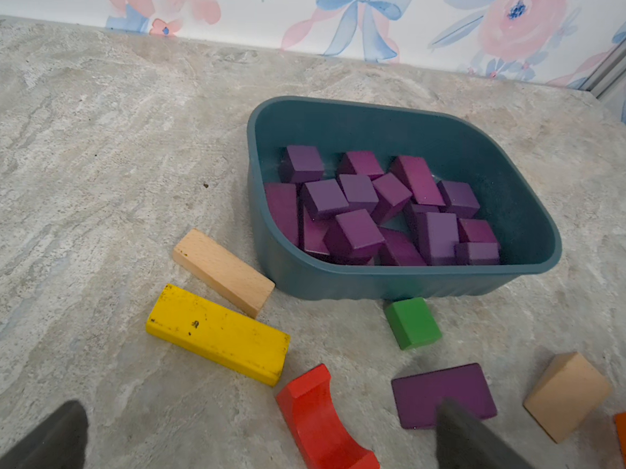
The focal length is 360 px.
Input: Would the gripper have to move left or right to meet the red arch block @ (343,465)? Reply in plain English.
Output: To bring the tool in line with the red arch block, nudge it right.
Input: Could you estimate how far the purple brick @ (421,392) is from the camera, in cm? Reply in plain English.
Output: The depth of the purple brick @ (421,392) is 23.3 centimeters.
Input: Find the left/right offset of the green cube relative to the tips of the gripper. (Unit: cm) Reply in plain English.
Output: In the left-right direction, the green cube is displaced from the claw by 10.9 centimeters to the right.
Input: Current distance from fingertips to the yellow bar @ (196,325), in cm? Reply in plain English.
Output: The Euclidean distance from the gripper fingertips to the yellow bar @ (196,325) is 14.2 centimeters.
Input: Relative to my gripper, is the purple brick @ (421,392) on the left or the right? Reply in plain English.
Output: Measured against the claw, the purple brick @ (421,392) lies right.
Input: How far forward, along the gripper's axis, is the red arch block from the tips of the jaws, in cm? Reply in plain English.
Output: Depth-wise, along the approach, the red arch block lies in front of the fingers by 5.2 centimeters.
